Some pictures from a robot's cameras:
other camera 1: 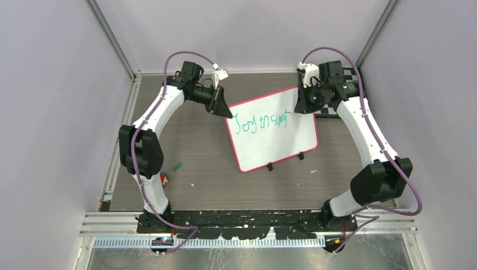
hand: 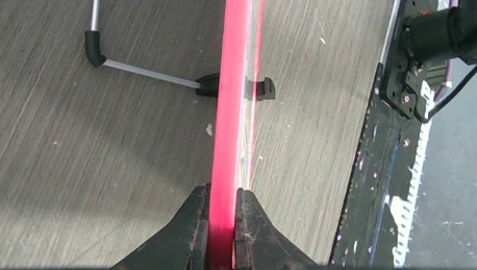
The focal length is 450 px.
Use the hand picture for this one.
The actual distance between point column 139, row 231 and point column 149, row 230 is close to 0.9cm.
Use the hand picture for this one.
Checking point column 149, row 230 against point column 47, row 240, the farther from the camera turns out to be point column 149, row 230.
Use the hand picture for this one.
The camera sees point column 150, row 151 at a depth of 35.2cm.
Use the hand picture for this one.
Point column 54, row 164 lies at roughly 30.5cm from the camera.
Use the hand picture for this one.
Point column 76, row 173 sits 31.4cm from the camera.
